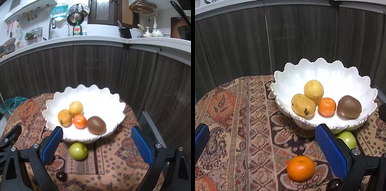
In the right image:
(1) the depth at the round table seen at (230,113)? Roughly is fine.
Solution: 13 inches
(2) Which one is less deep in the scene, the green apple seen at (347,139) or the white scalloped bowl seen at (363,87)?
Solution: the green apple
(3) what is distance of the spot at pixel (347,37) to the camera
Roughly is fine.
Solution: 25 inches
(4) Compute the norm of the vector from the lemon seen at (313,89) to the spot at pixel (260,9). Roughly is fine.
Solution: 22 inches
(5) which one closer to camera, the lemon seen at (313,89) or the spot at pixel (331,78)?
Solution: the lemon seen at (313,89)
(6) Range to the dark plum seen at (333,185)? Roughly is fine.
Solution: 7 inches
(7) between the mango seen at (303,105) and the spot at pixel (238,45) which is further from camera
Solution: the spot at pixel (238,45)
(8) Please verify whether the lens is less than 60 inches from the spot at pixel (337,47). (yes/no)
Solution: yes
